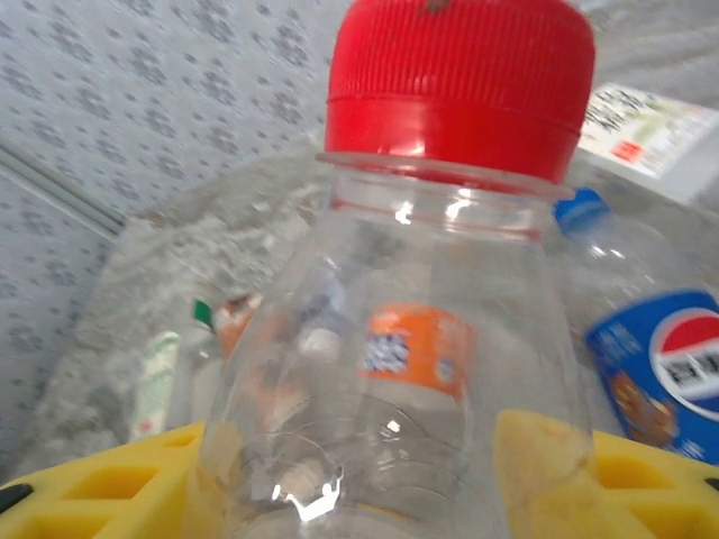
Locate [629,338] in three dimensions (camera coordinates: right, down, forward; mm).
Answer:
(128, 33, 207)

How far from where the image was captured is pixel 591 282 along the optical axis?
0.932ft

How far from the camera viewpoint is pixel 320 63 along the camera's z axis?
0.514 meters

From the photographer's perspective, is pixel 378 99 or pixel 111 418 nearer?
pixel 378 99

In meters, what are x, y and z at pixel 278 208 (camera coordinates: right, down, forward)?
(-0.098, -0.073, 0.521)

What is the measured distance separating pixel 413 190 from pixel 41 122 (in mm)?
746

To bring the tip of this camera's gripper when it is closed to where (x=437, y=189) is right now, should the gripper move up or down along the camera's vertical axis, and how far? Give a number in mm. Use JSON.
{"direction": "up", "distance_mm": 49}

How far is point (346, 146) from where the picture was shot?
0.257 ft

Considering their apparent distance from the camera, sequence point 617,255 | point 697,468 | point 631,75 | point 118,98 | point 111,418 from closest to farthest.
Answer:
point 697,468 < point 617,255 < point 631,75 < point 111,418 < point 118,98

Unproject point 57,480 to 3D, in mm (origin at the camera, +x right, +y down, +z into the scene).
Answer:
(-46, 32, 65)

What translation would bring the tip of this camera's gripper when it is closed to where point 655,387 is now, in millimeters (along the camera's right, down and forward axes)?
(129, 17, 98)

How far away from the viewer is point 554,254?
307mm

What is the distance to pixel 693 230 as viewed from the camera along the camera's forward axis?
0.267 m

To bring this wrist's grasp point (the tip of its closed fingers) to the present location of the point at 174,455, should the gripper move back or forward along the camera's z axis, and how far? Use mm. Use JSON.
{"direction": "back", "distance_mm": 21}

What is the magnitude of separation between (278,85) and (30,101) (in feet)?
1.153

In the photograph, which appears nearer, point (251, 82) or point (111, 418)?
point (111, 418)

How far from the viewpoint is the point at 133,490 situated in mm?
71

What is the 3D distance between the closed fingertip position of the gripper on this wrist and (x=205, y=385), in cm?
37.4

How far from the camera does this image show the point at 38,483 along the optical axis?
6.5 cm

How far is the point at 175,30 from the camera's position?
49.4 centimetres

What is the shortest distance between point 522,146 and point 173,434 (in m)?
0.080

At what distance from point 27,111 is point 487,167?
0.755 m

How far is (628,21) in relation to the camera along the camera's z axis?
0.384 meters

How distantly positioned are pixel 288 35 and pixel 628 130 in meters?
0.376

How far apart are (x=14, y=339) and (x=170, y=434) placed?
724mm

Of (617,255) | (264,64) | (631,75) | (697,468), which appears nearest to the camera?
(697,468)

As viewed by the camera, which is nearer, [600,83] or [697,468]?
[697,468]
